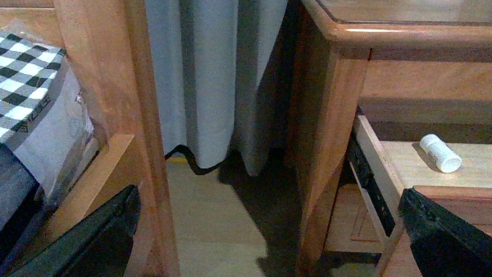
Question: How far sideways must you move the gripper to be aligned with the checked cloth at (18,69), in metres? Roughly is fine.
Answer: It's 0.18 m left.

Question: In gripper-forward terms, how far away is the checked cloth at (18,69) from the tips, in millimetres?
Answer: Roughly 168 mm ahead of the tips.

